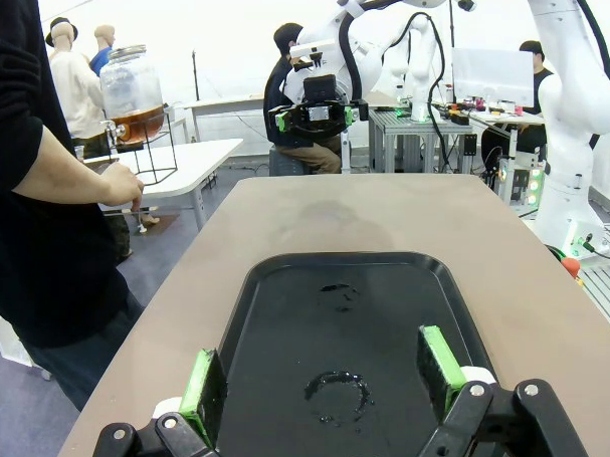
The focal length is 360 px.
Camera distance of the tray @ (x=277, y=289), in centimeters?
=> It's 45 cm away.
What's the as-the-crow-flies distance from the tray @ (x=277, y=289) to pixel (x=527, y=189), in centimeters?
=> Best guess: 269 cm.
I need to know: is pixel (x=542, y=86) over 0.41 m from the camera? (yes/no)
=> yes
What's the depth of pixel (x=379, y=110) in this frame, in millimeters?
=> 2790 mm from the camera.
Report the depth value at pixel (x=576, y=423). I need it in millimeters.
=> I'd estimate 227 mm.
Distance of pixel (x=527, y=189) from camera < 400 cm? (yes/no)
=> yes
